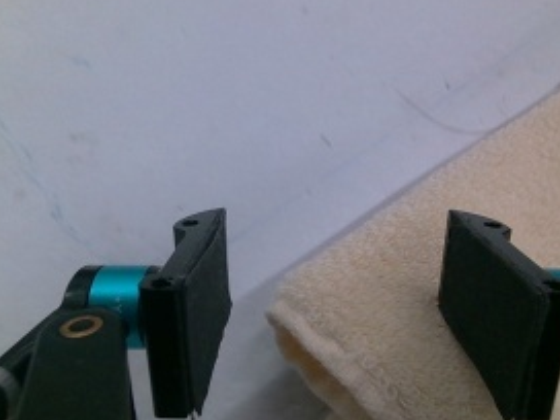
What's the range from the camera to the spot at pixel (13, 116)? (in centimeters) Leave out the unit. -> 15.3
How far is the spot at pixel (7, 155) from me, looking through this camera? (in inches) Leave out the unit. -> 5.7
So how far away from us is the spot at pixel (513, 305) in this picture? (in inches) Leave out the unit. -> 2.9
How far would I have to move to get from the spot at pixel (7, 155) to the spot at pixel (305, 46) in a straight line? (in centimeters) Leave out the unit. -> 11.9
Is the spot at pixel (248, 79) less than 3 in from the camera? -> No
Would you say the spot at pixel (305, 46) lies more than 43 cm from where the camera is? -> No
